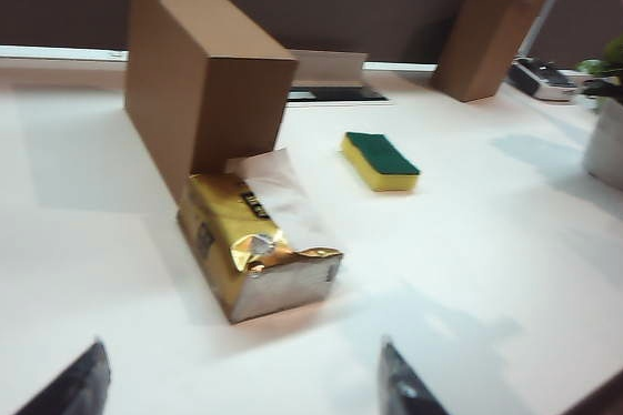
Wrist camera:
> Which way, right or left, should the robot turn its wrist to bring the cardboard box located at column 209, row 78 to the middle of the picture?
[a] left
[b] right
[a] left
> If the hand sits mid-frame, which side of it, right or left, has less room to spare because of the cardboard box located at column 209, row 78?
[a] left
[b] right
[a] left
